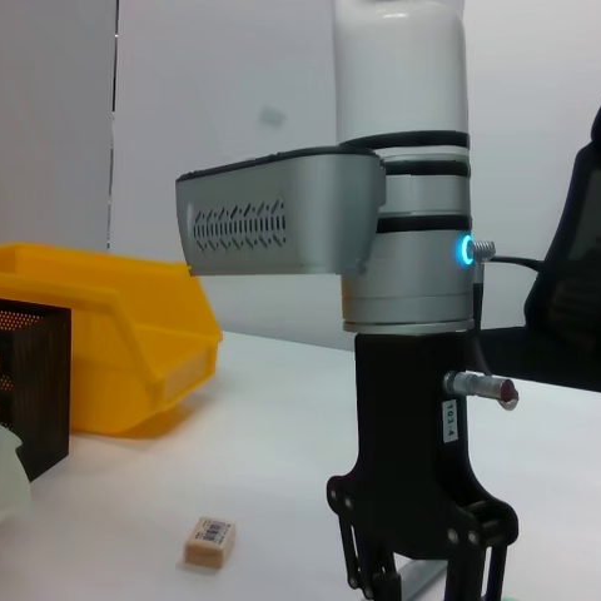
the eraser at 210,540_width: 2.4 centimeters
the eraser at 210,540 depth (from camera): 42.7 centimeters
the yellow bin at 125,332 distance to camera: 55.0 centimeters
